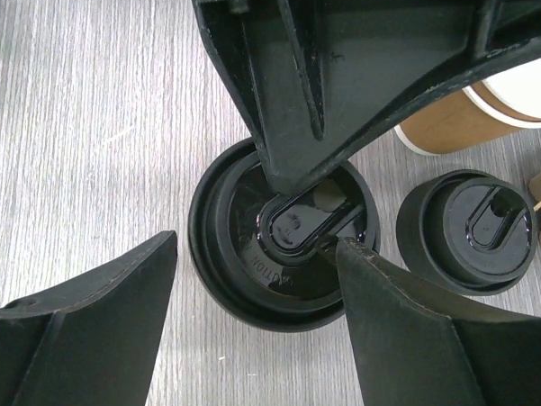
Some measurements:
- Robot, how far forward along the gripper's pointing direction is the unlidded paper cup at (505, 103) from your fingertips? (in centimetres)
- Moving straight along its axis, the tool tip reaches the level of the unlidded paper cup at (505, 103) after 7.3 centimetres.
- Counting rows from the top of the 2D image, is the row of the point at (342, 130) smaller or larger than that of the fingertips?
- The row number is smaller for the point at (342, 130).
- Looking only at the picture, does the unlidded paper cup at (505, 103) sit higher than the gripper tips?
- Yes.
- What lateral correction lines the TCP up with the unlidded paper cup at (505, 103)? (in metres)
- The side-to-side move that centers the gripper on the unlidded paper cup at (505, 103) is 0.128 metres to the right.
